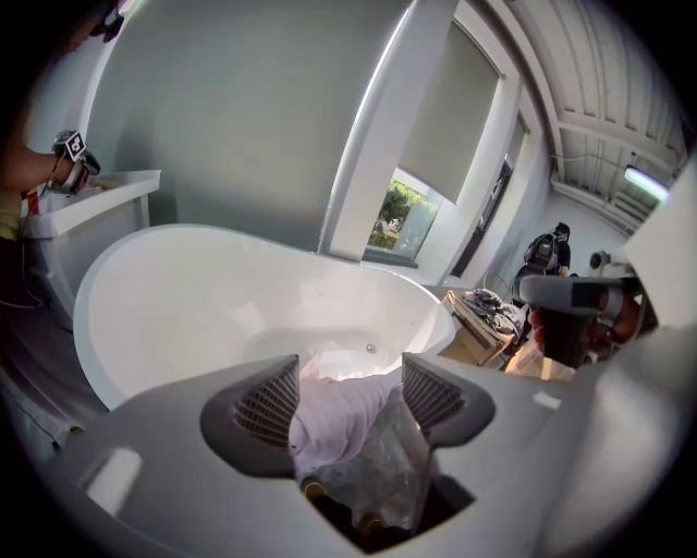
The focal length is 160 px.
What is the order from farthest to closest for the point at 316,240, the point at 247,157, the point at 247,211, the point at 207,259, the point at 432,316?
1. the point at 316,240
2. the point at 432,316
3. the point at 247,211
4. the point at 247,157
5. the point at 207,259

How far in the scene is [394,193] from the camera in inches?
44.14

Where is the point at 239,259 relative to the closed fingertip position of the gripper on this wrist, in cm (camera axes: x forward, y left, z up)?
(45.8, 44.9, 12.2)

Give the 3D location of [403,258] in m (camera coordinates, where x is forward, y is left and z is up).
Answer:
(1.468, -0.483, 0.171)

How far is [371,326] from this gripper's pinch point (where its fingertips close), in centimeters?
94.6

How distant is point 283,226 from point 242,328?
0.544 m

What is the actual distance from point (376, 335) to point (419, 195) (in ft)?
3.731

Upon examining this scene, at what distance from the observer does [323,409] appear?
20.0cm

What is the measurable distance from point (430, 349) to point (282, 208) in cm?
87.9

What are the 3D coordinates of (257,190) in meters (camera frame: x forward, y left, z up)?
(0.653, 0.439, 0.409)

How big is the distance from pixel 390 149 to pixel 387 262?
2.787ft

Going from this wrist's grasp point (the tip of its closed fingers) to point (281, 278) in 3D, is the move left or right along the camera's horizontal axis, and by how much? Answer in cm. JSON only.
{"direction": "left", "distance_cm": 32.3}

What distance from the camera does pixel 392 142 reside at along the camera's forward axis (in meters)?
0.604

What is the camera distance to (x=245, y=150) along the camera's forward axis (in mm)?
536

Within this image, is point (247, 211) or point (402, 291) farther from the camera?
point (402, 291)

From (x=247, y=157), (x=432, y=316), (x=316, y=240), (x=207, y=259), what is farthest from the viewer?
(x=316, y=240)

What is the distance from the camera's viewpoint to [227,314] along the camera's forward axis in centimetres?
57.6

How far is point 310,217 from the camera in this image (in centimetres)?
83.2

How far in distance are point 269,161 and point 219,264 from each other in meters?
0.499

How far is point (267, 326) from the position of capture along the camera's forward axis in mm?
756

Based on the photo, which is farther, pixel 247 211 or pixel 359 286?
pixel 359 286

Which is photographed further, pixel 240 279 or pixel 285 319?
pixel 285 319

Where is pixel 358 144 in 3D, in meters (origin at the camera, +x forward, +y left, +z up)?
(0.606, -0.033, 0.589)

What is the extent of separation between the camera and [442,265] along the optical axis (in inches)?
49.74

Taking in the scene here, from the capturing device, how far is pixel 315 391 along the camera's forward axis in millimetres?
229

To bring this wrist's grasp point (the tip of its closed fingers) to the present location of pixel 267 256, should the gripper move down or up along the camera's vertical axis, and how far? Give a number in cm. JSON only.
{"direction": "up", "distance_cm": 14.0}

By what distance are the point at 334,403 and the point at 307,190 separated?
0.847 m
